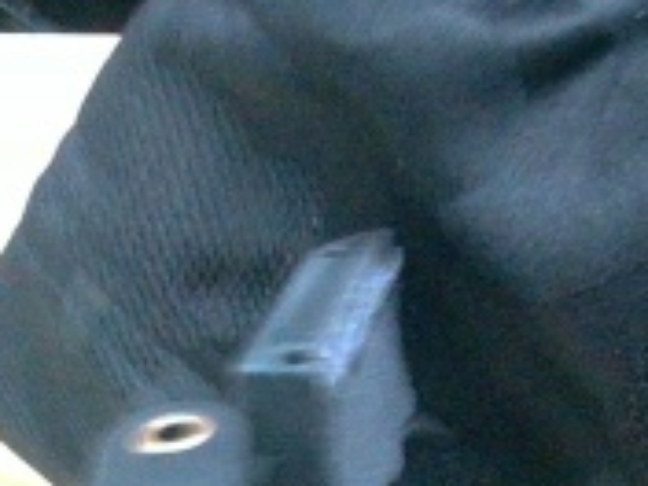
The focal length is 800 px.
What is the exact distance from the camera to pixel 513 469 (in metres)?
0.127

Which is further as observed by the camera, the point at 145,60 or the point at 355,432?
the point at 145,60

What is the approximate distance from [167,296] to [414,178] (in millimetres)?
48

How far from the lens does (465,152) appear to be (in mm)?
120

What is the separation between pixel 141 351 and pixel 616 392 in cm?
8.0

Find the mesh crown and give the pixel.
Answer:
(579, 252)

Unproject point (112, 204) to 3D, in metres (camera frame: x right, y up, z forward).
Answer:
(-0.035, 0.006, 0.146)

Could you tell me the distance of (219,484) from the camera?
2.68 inches

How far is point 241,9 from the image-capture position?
0.136 meters

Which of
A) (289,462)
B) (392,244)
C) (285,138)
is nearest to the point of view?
(289,462)

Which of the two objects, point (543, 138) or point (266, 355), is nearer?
point (266, 355)

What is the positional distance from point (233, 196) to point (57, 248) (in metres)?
0.038

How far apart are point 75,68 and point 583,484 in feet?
1.741

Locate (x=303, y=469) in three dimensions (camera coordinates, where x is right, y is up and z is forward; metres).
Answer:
(-0.002, -0.022, 0.079)

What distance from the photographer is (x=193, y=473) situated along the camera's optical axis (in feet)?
0.231

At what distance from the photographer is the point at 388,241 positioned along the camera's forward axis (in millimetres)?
112

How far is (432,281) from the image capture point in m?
0.111

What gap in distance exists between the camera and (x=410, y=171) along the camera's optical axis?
0.122 m
